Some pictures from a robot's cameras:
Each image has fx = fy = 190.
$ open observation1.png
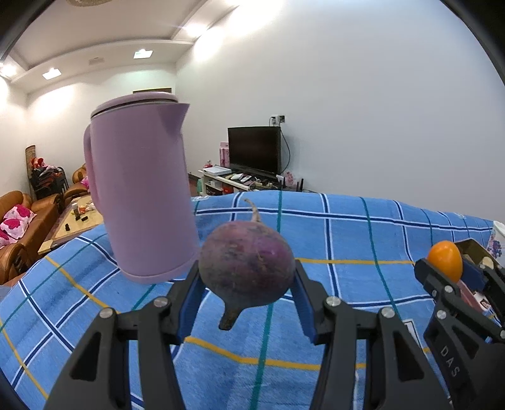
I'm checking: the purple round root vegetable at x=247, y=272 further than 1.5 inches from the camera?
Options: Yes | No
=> Yes
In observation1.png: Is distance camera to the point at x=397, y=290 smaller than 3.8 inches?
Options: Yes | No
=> No
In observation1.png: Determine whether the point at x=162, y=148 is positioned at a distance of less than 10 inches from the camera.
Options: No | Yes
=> Yes
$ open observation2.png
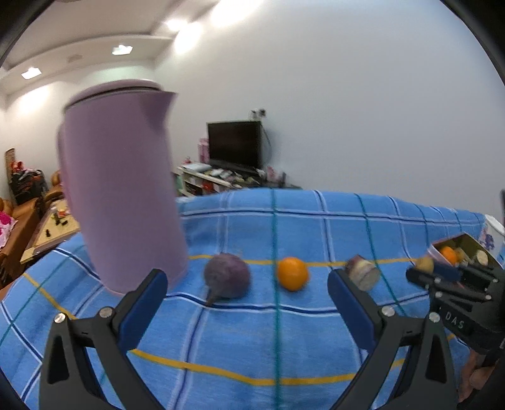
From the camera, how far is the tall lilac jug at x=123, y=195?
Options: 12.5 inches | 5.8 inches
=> 5.8 inches
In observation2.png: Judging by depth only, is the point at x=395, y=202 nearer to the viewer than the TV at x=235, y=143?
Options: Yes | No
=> Yes
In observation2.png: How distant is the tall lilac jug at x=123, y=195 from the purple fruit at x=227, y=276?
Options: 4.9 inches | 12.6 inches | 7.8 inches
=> 4.9 inches
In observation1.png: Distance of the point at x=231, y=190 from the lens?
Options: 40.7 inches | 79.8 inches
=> 79.8 inches
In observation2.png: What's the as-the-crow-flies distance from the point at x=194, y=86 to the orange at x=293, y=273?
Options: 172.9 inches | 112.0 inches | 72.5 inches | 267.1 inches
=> 112.0 inches
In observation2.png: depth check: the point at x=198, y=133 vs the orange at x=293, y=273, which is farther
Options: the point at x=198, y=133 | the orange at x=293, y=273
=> the point at x=198, y=133
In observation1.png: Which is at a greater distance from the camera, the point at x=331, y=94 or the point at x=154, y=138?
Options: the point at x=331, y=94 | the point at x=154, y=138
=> the point at x=331, y=94
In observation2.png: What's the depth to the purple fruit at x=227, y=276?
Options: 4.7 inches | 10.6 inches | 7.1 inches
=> 7.1 inches
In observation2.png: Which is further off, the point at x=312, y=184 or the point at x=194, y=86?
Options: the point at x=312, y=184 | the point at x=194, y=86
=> the point at x=194, y=86
